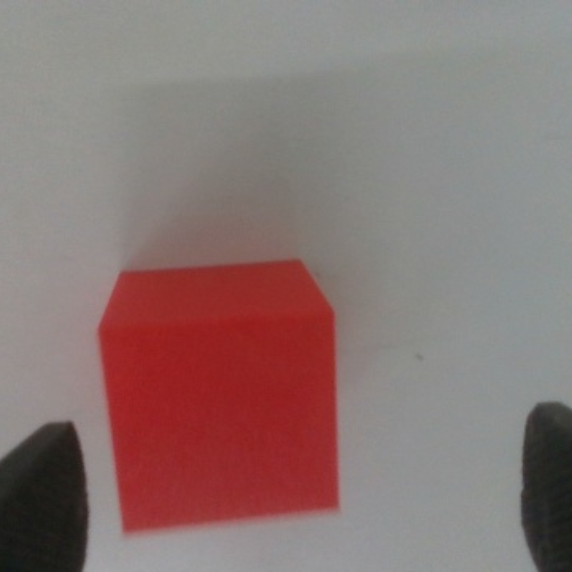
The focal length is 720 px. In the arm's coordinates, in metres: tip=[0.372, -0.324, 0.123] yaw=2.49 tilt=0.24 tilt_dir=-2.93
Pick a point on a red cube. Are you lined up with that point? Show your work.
Red cube: at (218, 331)
Where the gripper would land: (291, 403)
Error right in the picture ≈ -0.014 m
Error up in the picture ≈ 0.016 m
Picture right, in the arm's axes = (cos(yaw), sin(yaw)) = (cos(2.49), sin(2.49)) = (-0.795, 0.606)
Picture up, in the arm's axes = (-sin(yaw), cos(yaw)) = (-0.606, -0.795)
Move = error right × picture right + error up × picture up = -0.014 × (-0.795, 0.606) + 0.016 × (-0.606, -0.795) = (0.001, -0.021) m
New position = tip + move = (0.372, -0.324) + (0.001, -0.021) = (0.373, -0.345) m
Distance to move = √(0.001² + (-0.021)²) = 0.021 m
Lined up (within 0.02 m)? 0.021 ≥ 0.02, so no
